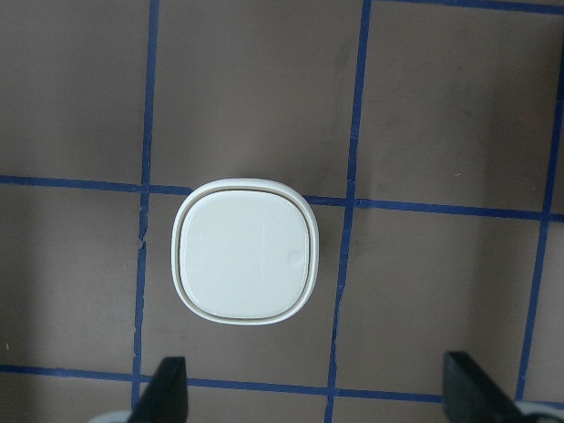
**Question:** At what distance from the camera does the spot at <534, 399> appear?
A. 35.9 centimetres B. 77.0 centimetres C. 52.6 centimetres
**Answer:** C. 52.6 centimetres

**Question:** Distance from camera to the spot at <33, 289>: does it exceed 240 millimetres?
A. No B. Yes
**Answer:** B. Yes

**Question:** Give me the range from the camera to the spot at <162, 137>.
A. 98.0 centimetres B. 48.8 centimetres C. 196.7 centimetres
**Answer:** B. 48.8 centimetres

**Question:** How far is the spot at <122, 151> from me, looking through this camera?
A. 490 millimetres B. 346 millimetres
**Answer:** A. 490 millimetres

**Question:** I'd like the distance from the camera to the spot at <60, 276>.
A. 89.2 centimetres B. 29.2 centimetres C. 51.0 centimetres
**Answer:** C. 51.0 centimetres

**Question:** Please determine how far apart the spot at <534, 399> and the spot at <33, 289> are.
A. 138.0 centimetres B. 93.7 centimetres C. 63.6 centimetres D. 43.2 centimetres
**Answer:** C. 63.6 centimetres

